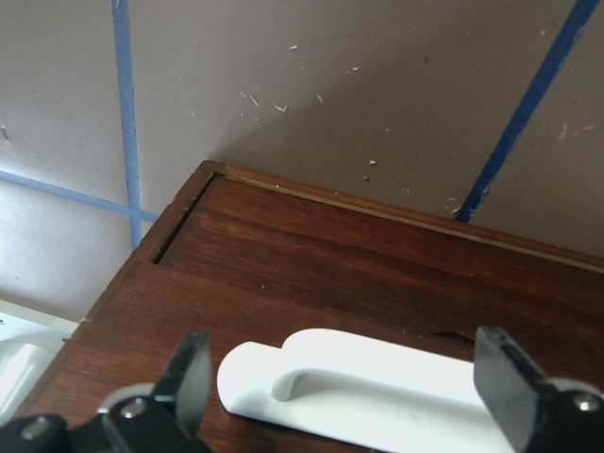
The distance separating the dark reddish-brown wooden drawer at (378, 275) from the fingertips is 95 millimetres.
